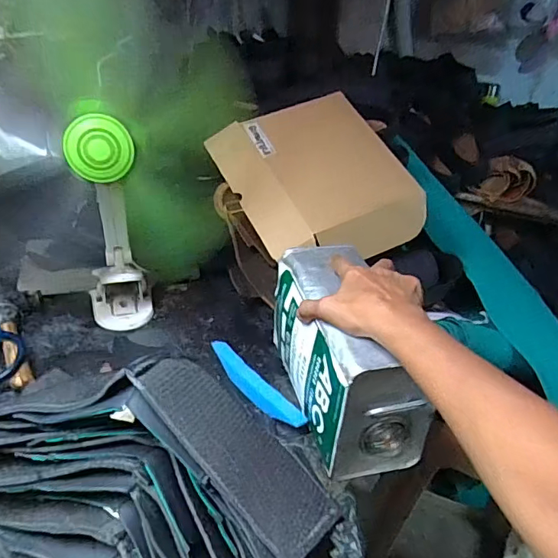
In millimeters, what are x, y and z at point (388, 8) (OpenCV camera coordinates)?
(386, -954, 1680)

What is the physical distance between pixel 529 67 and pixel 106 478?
169.8cm

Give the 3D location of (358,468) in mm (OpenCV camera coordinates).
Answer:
(86, 203, 512)

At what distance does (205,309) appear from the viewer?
0.76 meters

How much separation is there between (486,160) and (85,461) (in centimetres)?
124.9

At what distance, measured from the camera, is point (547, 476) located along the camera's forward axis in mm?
292

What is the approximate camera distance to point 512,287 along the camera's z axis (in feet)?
3.92

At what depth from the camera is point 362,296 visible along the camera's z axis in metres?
0.45

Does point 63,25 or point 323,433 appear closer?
point 323,433

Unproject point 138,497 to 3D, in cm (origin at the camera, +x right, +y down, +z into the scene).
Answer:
(-9.8, 15.3, 33.5)

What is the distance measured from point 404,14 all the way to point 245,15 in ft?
1.89

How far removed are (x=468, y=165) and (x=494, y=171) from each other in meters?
0.07

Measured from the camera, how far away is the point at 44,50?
2.697 feet

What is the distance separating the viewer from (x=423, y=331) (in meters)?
0.40

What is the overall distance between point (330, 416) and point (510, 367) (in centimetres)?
46.2

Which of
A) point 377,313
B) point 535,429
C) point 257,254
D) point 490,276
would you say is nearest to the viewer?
point 535,429

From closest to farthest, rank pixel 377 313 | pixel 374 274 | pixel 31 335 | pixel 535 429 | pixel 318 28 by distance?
pixel 535 429 → pixel 377 313 → pixel 374 274 → pixel 31 335 → pixel 318 28

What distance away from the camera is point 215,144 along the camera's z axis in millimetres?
795

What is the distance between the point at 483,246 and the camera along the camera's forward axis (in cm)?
118.2

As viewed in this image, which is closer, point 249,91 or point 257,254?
point 257,254

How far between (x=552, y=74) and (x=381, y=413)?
1.62 m

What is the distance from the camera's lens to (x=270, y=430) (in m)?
0.56
